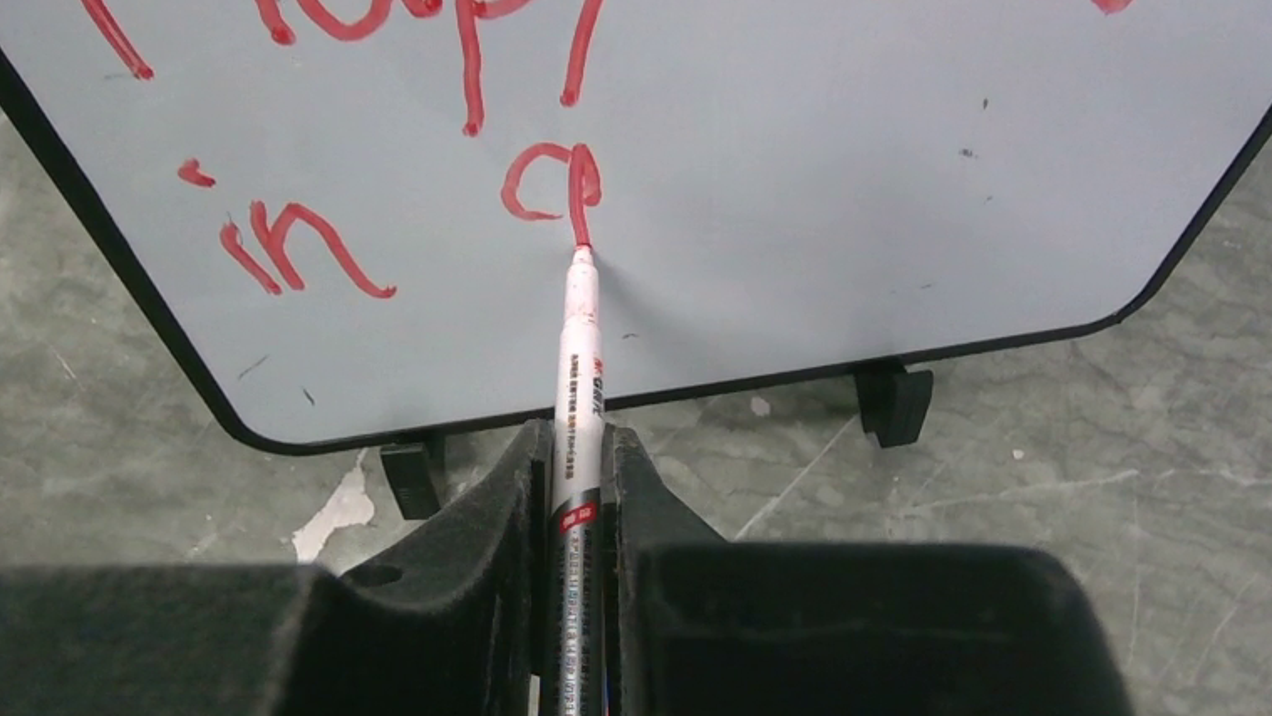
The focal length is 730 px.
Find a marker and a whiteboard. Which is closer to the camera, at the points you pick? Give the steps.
Marker: at (572, 695), depth ≈ 10.2 cm
Whiteboard: at (912, 145), depth ≈ 17.7 cm
Compare the depths: 10.2 < 17.7
Answer: marker
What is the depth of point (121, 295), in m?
0.251
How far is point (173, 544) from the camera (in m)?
0.238
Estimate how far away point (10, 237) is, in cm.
25.1
